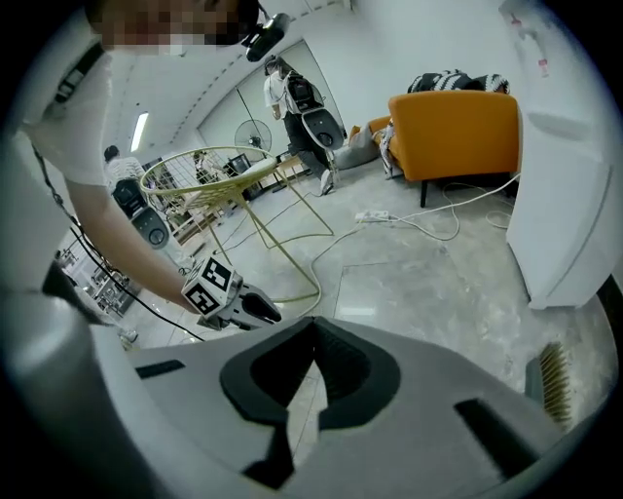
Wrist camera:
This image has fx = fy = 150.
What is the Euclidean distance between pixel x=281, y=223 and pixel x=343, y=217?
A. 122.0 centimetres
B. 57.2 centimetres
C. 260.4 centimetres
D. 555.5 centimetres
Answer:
B. 57.2 centimetres
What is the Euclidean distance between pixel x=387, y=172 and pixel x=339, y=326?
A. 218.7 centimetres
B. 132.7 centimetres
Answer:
B. 132.7 centimetres
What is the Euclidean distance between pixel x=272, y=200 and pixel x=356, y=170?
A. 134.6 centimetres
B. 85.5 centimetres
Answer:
A. 134.6 centimetres
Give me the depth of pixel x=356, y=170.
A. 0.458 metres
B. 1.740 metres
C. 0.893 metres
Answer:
B. 1.740 metres
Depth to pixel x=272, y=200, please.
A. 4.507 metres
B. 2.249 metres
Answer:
B. 2.249 metres
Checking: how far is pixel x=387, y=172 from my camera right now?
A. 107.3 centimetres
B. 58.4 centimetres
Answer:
A. 107.3 centimetres
